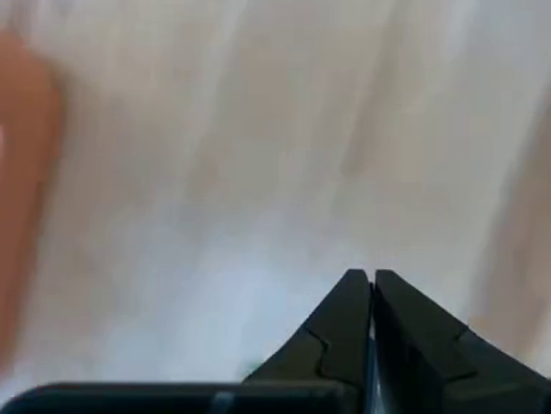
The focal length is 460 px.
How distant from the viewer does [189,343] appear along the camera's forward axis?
227mm

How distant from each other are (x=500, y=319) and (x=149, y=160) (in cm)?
17.8

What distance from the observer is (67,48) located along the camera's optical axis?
0.218 metres

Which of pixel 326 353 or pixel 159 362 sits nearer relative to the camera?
pixel 326 353

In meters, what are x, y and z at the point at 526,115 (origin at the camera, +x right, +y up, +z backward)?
(0.110, 0.040, -0.189)

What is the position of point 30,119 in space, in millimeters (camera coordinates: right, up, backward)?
(-102, 37, -208)

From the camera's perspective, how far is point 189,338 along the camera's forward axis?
0.744 feet

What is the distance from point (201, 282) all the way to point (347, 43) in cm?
12.8

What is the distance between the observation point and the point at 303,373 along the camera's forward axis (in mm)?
60

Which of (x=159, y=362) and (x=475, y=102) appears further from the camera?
(x=159, y=362)

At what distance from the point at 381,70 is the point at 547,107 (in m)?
0.074

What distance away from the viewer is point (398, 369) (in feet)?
0.247

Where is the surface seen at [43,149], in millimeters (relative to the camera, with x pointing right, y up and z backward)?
(-103, 26, -219)

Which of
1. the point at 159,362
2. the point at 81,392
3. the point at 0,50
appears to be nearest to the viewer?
the point at 81,392

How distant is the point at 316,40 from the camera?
7.87 inches

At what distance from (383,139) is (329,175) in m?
0.029

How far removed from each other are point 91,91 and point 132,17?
1.48 inches

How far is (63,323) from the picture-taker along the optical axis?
0.236m

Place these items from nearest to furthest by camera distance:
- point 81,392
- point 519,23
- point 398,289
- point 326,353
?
point 81,392, point 326,353, point 398,289, point 519,23

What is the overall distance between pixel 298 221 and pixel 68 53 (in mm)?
127

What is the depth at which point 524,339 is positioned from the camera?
201 mm

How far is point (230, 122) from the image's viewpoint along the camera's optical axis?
21.0cm

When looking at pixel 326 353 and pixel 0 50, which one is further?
pixel 0 50
